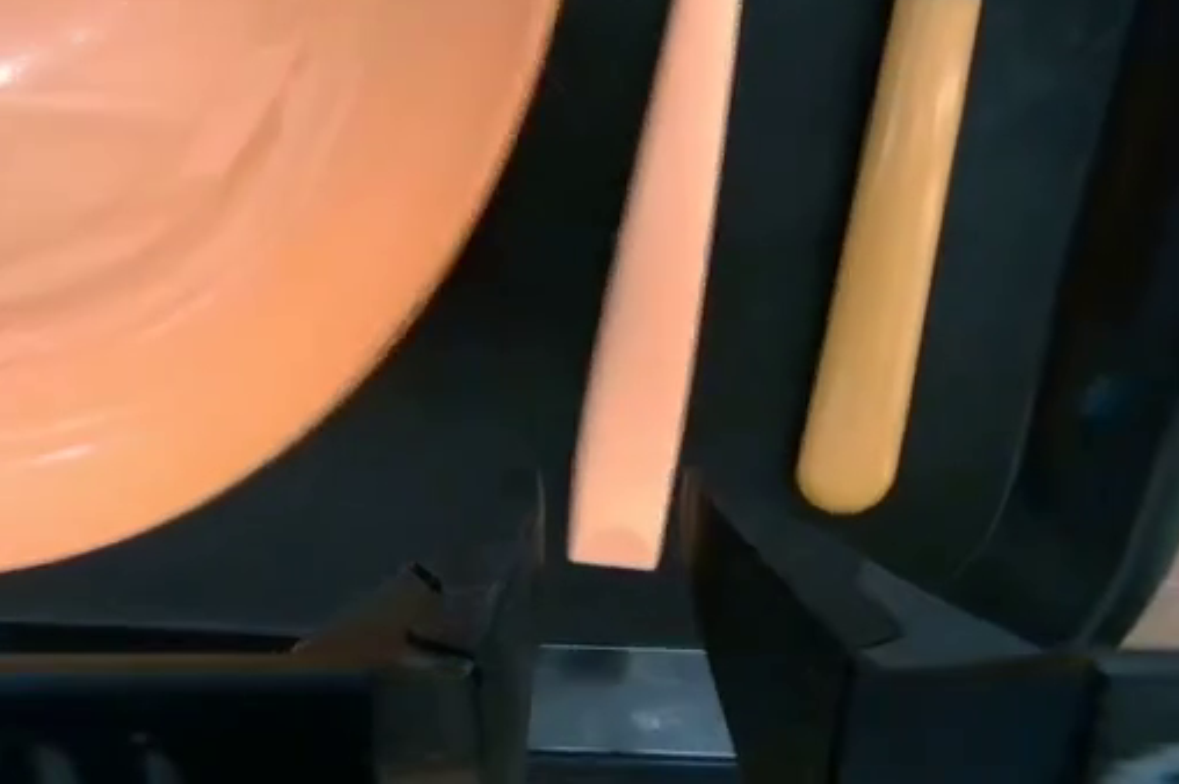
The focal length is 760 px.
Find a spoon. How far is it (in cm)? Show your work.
Location: (887, 251)
Edges: (847, 220), (938, 239)
Apparent size = sqrt((938 - 847)^2 + (239 - 220)^2) = 93 px
Actual size: about 1.6 cm
Distance = focal length * actual size / apparent size = 760 * 1.6 / 93 = 13.1 cm
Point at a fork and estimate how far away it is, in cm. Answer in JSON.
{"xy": [651, 251], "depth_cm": 12.6}
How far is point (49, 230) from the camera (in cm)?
14.5
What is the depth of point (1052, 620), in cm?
15.5
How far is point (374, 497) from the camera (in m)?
0.164
